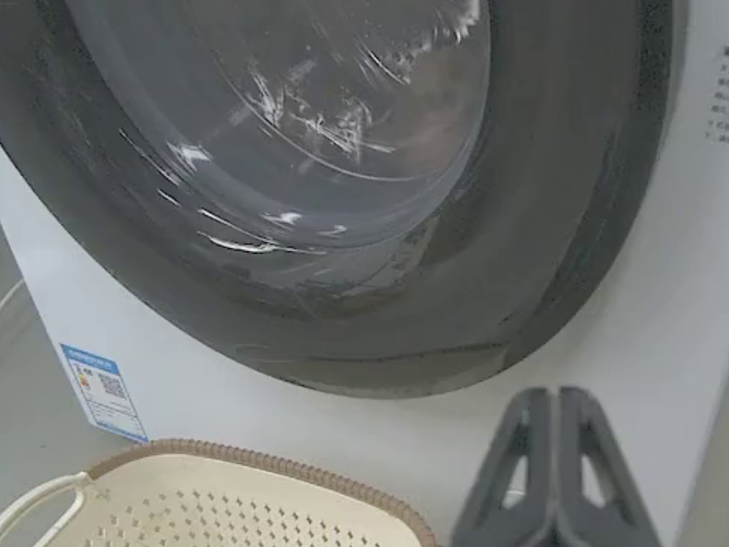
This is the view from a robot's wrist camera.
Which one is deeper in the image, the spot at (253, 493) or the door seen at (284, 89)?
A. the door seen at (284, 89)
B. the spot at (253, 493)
B
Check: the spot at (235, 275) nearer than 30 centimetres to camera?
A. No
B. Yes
A
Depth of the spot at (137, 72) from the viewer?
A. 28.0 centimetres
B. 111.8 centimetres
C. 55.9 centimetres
C
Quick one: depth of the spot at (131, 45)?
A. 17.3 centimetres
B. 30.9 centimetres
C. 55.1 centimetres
C
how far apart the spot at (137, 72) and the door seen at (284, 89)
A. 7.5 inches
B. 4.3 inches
B
